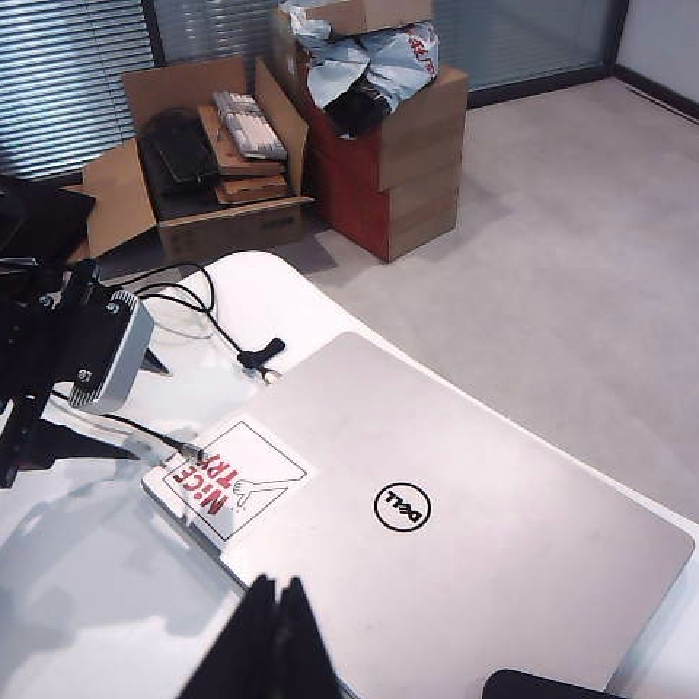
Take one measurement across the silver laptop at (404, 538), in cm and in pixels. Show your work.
Physical span ≈ 31.4 cm
Edges: (226, 422), (610, 673)
Span in pixels = sqrt((610 - 226)^2 + (673 - 422)^2) = 459 px
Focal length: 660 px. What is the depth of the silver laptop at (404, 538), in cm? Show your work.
Depth = focal length * physical span / span in pixels = 660 * 31.4 / 459 = 45.2 cm
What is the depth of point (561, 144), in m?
2.331
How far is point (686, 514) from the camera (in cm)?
123.7
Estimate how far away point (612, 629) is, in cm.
39.9
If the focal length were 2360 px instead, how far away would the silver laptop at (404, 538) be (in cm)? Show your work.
Depth = focal length * physical span / span in pixels = 2360 * 31.4 / 459 = 161.4 cm
